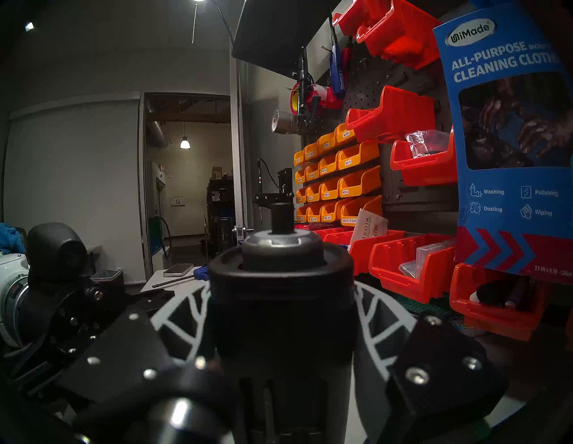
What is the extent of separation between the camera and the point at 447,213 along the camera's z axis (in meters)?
0.41

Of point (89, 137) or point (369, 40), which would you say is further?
point (89, 137)

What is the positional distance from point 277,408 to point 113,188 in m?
2.57

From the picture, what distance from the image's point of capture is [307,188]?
2.577 ft

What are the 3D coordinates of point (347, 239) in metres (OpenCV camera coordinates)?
(0.150, 0.045, 0.504)

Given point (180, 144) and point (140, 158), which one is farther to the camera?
point (180, 144)

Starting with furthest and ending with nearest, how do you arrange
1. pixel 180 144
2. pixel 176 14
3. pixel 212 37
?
pixel 180 144 → pixel 212 37 → pixel 176 14

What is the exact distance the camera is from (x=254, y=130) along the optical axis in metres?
2.06

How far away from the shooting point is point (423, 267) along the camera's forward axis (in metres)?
0.26

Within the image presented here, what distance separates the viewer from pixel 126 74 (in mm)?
1939

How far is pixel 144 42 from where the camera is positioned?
1950mm

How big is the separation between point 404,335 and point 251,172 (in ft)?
6.09

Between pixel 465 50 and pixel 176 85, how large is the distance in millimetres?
2720

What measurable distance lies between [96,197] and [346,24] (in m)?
2.51

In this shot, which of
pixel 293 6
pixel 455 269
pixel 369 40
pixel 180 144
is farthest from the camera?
pixel 180 144

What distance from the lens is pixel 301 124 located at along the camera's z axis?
0.66 metres

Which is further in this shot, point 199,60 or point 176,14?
point 199,60

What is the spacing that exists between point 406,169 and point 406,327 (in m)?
0.29

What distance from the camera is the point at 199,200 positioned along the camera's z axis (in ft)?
15.35

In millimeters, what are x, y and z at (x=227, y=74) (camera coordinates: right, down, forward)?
(-640, -1680, 2341)

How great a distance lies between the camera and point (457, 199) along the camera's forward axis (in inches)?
14.76

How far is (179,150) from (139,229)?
9.820ft

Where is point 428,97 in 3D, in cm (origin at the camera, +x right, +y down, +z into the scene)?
(28.5, -24.1, 37.7)
